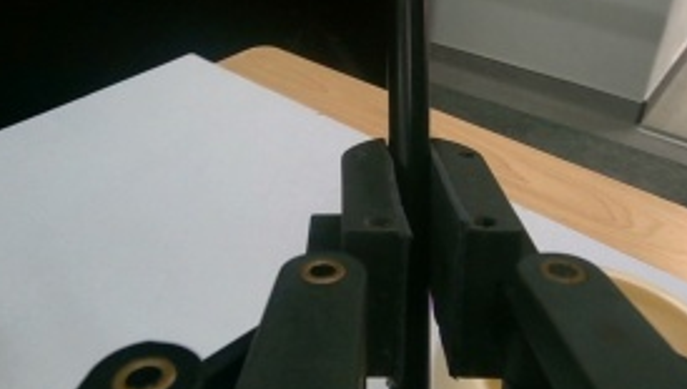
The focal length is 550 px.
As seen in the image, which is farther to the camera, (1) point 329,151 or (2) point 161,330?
(1) point 329,151

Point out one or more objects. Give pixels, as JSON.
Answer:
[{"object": "rod", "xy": [404, 51]}]

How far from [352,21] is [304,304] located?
1.347 meters

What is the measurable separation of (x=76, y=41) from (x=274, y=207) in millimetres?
599

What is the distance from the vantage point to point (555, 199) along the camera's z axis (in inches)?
16.17

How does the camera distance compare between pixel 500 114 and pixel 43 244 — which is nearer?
pixel 43 244

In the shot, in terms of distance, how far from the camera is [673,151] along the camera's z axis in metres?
1.525

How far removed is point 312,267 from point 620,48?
1723 mm

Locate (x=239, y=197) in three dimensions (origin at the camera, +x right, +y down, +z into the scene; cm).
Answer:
(-7.5, 0.1, 39.6)

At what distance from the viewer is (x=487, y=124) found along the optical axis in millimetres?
1668

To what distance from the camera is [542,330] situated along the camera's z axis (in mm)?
62

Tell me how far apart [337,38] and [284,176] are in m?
0.974

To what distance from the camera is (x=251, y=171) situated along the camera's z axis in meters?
0.420

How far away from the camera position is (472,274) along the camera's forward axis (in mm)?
76

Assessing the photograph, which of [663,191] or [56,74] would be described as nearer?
[56,74]

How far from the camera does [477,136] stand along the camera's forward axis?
48.2 centimetres

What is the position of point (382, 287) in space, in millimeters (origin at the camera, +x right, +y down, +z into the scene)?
(6, 13, 77)

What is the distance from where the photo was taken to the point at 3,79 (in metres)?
0.748
